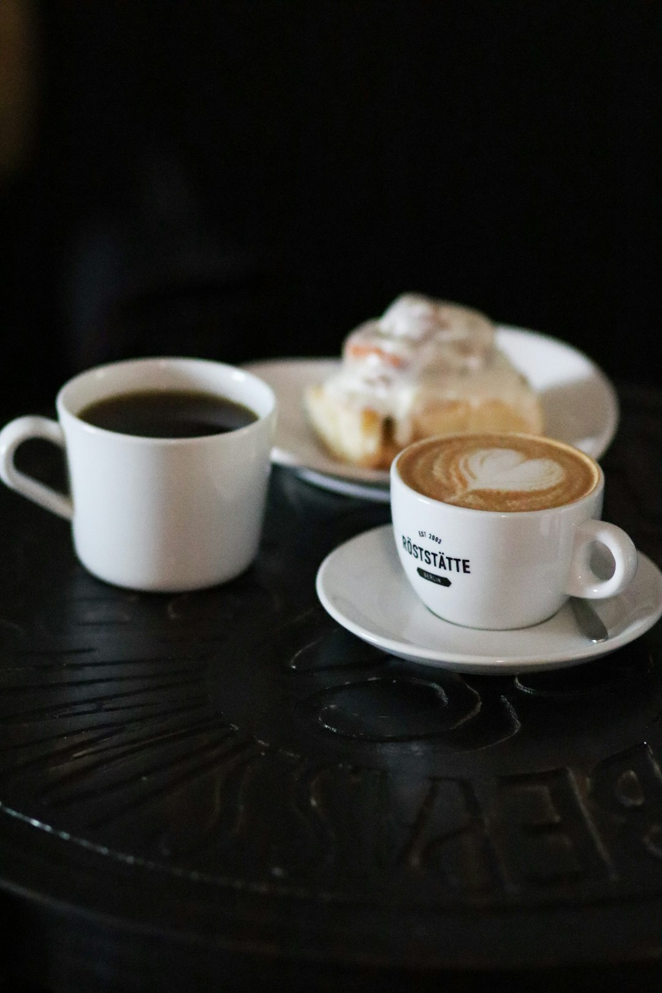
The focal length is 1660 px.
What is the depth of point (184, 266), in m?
1.17
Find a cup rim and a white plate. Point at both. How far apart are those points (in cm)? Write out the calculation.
Cup rim: pixel (161, 361), depth ≈ 76.3 cm
White plate: pixel (528, 350), depth ≈ 93.8 cm
Offset across the image ≈ 19.1 cm
Depth offset = 93.8 - 76.3 = 17.5 cm
Total distance = √(offset across the image² + depth offset²) = √(19.1² + 17.5²) = 25.9 cm
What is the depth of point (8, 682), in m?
0.65
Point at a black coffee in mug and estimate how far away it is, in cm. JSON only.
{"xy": [168, 413], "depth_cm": 74.0}
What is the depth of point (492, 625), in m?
0.66
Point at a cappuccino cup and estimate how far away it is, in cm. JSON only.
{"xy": [502, 528], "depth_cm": 63.7}
